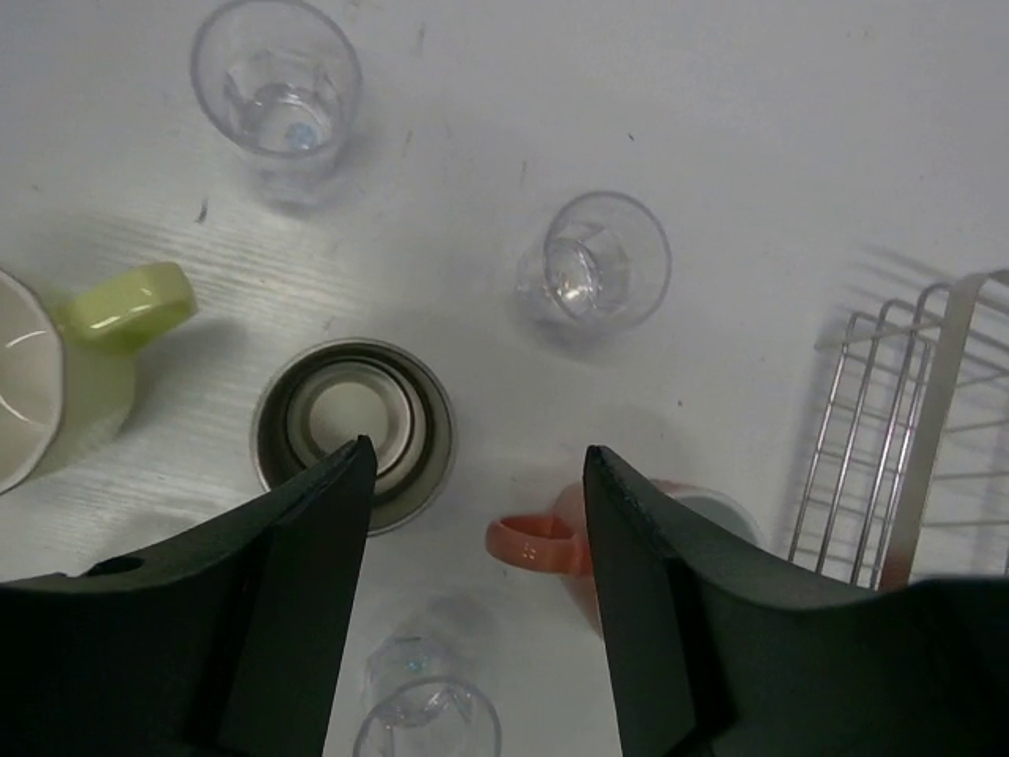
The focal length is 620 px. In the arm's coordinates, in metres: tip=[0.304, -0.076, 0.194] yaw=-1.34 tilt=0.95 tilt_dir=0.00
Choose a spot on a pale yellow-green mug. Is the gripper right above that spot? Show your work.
Pale yellow-green mug: at (79, 363)
Spot straight below the gripper: (385, 426)
Offset right in the image ≈ -0.113 m
Offset up in the image ≈ 0.023 m
Image right, in the arm's axes = (cos(yaw), sin(yaw)) = (cos(-1.34), sin(-1.34)) = (0.229, -0.973)
Image up, in the arm's axes = (-sin(yaw), cos(yaw)) = (0.973, 0.229)
Move = offset right × image right + offset up × image up = -0.113 × (0.229, -0.973) + 0.023 × (0.973, 0.229) = (-0.003, 0.115) m
Goal = tip + move = (0.304, -0.076) + (-0.003, 0.115) = (0.301, 0.039) m
Length of the move = √((-0.003)² + 0.115²) = 0.115 m
Lined up (within 0.02 m)? 0.115 ≥ 0.02, so no
